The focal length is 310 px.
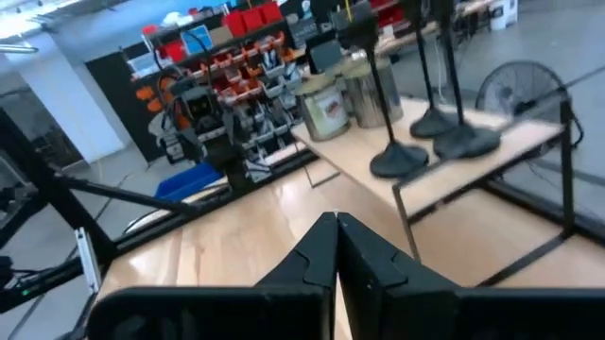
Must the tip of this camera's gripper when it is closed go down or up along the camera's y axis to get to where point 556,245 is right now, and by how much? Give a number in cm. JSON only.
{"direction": "down", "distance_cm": 6.9}

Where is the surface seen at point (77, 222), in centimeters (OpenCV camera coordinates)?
(-53.1, 11.6, 71.1)

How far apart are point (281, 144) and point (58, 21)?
4.209 metres

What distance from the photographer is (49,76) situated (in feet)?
14.486

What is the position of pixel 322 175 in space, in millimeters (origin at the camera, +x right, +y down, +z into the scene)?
(46, 5, 750)

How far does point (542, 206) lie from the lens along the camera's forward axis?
0.405 metres

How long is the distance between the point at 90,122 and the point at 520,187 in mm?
5706

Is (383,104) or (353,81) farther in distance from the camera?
(353,81)

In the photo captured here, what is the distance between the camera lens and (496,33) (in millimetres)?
4176

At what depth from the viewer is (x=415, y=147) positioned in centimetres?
36.9

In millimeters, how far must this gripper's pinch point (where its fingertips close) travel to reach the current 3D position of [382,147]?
336

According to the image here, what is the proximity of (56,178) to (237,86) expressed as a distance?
2.010 m

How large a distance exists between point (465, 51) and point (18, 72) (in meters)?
6.257

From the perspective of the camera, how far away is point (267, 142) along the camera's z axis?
2593 millimetres

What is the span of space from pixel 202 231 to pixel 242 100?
2.026 meters

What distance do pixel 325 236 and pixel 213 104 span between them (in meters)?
0.555

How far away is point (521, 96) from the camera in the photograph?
1.745m

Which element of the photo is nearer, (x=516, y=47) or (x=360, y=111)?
(x=360, y=111)

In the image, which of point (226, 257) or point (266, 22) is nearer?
point (226, 257)

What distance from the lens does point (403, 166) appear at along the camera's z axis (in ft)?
1.129

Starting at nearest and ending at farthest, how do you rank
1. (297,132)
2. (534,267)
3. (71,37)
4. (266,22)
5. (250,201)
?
(534,267)
(297,132)
(250,201)
(266,22)
(71,37)

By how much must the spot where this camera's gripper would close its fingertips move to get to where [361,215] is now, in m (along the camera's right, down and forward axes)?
(0.094, 0.059, 0.446)

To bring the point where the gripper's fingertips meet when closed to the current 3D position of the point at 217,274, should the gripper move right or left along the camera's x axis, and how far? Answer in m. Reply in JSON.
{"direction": "left", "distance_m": 0.168}

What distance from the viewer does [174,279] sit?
0.591 meters

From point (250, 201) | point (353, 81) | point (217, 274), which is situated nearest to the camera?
point (353, 81)

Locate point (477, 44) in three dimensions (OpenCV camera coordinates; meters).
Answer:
(2.385, -1.761, 4.156)

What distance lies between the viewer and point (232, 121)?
576mm
